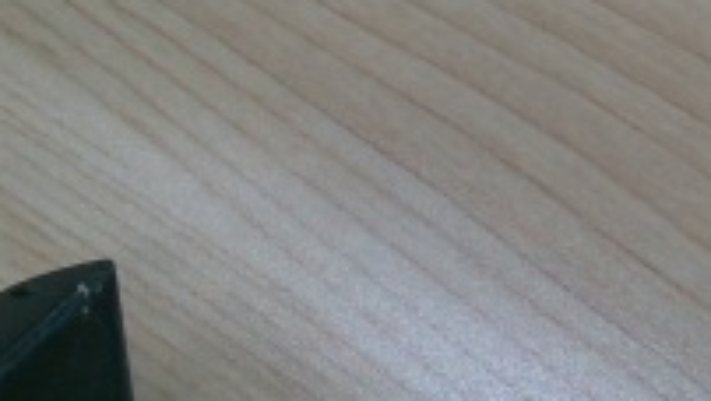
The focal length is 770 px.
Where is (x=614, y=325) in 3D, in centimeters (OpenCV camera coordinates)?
(3.5, 1.7, 9.9)

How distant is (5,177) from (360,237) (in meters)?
0.055

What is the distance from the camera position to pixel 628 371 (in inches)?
3.78

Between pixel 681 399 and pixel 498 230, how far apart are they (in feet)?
0.110

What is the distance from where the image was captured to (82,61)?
0.130 meters

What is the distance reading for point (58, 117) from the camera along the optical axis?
12.5 cm

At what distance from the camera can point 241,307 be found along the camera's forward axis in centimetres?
10.5

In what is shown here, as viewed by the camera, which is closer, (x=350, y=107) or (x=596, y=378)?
(x=596, y=378)

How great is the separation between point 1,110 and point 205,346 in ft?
0.177

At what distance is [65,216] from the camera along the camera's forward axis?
0.379ft

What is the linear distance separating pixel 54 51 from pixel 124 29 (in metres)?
0.012

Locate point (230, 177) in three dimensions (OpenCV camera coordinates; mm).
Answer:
(-18, -3, 116)

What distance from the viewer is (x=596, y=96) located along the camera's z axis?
118mm

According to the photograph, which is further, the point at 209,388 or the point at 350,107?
the point at 350,107

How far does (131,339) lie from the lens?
105mm

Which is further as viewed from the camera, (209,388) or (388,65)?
(388,65)

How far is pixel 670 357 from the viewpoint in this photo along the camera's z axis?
9.6 centimetres

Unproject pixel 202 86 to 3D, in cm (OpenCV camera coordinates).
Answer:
(-2.4, -1.8, 12.5)

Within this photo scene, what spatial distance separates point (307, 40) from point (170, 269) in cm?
4.4

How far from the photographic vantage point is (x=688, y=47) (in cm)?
12.2
